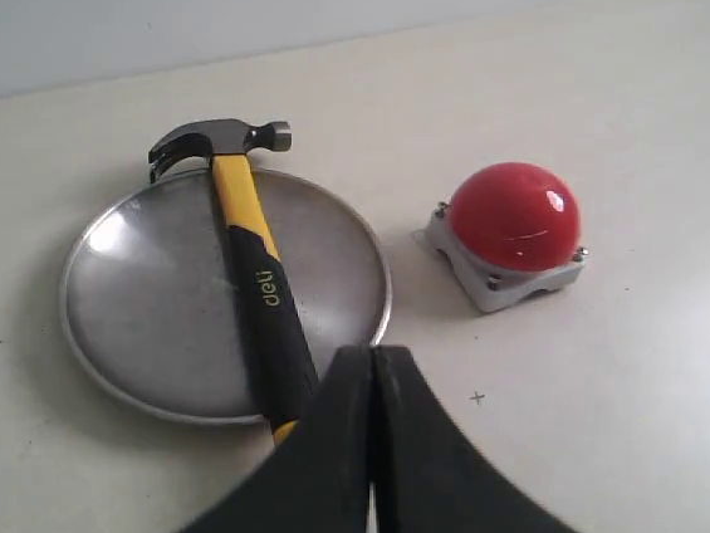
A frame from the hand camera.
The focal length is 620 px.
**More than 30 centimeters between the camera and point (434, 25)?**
Yes

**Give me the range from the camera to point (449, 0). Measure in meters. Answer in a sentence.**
From the viewpoint of this photo, point (449, 0) is 0.639 meters away.

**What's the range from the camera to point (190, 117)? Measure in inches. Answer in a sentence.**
The camera sees point (190, 117) at a depth of 20.0 inches.

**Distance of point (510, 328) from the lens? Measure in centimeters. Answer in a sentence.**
The z-distance from the camera to point (510, 328) is 41.4 centimeters.

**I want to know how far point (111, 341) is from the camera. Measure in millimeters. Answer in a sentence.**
The distance between the lens and point (111, 341) is 359 millimeters.

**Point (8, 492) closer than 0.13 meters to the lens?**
No

